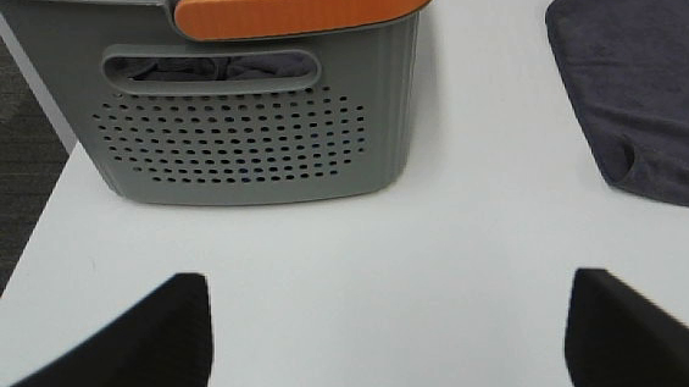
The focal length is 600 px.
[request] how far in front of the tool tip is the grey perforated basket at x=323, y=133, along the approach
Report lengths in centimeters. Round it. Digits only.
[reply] 27
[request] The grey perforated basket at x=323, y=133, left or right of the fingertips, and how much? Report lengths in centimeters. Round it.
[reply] left by 4
